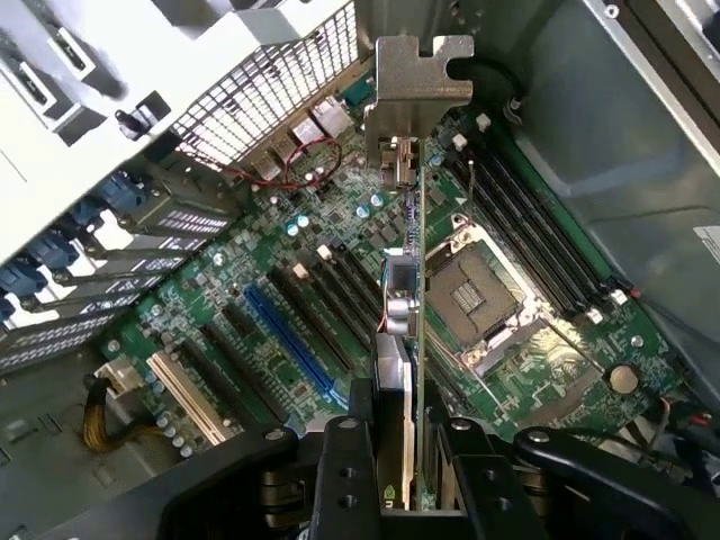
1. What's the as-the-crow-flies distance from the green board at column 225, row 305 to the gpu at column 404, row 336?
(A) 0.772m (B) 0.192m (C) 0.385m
(B) 0.192m
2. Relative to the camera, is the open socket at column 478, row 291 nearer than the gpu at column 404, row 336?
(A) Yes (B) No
(B) No
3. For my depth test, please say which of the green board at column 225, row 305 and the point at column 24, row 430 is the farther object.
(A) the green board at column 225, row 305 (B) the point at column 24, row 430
(A) the green board at column 225, row 305
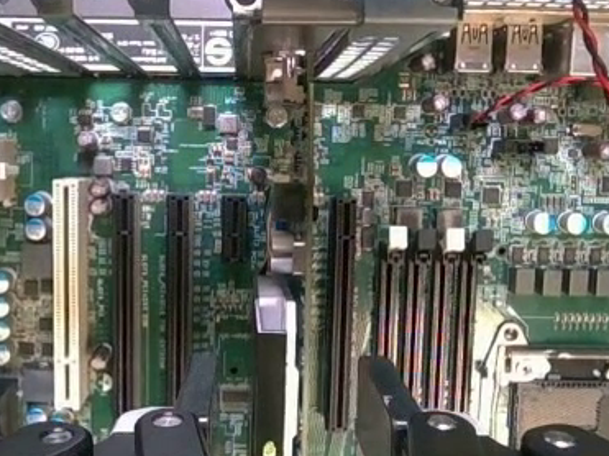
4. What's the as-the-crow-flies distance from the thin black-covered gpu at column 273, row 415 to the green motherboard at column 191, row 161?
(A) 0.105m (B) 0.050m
(A) 0.105m
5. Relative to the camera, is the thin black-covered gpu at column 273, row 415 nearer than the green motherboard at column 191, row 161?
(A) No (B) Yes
(B) Yes
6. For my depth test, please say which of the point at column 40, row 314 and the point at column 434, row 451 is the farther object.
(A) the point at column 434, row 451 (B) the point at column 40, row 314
(B) the point at column 40, row 314
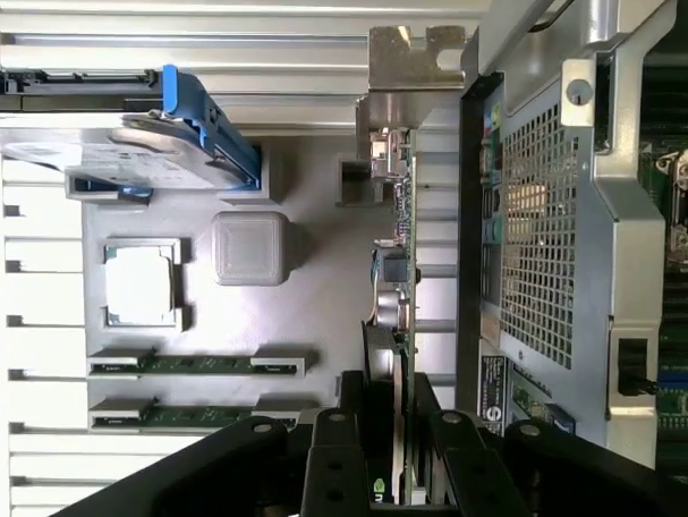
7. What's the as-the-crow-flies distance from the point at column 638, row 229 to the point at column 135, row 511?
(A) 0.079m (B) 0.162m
(B) 0.162m
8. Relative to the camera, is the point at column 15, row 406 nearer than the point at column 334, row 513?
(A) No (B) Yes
(A) No
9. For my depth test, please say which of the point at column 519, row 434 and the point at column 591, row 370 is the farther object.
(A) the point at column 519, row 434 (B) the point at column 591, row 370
(B) the point at column 591, row 370
